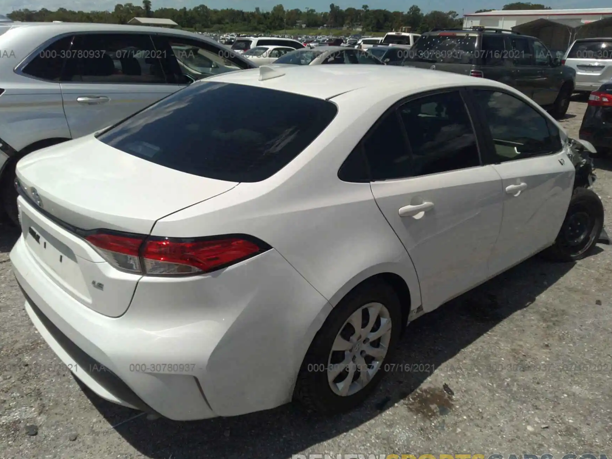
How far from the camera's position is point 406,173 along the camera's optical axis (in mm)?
2632

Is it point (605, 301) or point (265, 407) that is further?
point (605, 301)

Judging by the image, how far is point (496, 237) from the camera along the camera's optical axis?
3.26 meters

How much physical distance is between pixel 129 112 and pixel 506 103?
3.45 metres

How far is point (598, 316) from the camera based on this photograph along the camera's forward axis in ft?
12.1

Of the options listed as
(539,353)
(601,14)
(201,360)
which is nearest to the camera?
(201,360)

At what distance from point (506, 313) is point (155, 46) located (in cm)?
415

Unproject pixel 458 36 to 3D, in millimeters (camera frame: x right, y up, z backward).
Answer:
(2974, 3757, -10019)

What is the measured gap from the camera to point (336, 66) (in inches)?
134

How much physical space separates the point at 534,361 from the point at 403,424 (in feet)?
3.52

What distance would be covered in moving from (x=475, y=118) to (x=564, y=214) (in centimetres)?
146

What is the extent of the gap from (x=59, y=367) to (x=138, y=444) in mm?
821

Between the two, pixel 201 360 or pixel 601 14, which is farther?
pixel 601 14

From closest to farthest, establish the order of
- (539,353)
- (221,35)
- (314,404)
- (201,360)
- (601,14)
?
(201,360) → (314,404) → (539,353) → (601,14) → (221,35)

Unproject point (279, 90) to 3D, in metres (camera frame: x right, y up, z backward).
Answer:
(-0.15, 0.76, -2.79)

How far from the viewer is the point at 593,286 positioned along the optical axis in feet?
13.6

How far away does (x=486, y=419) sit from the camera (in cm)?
266

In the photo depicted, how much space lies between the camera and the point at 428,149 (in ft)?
9.24

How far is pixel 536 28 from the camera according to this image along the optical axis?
33887mm

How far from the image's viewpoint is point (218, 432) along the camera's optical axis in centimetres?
249

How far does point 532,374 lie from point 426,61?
859 cm

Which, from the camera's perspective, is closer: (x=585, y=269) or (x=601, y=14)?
(x=585, y=269)

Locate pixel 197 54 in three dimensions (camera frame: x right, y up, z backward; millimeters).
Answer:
(-1234, 1991, -5820)
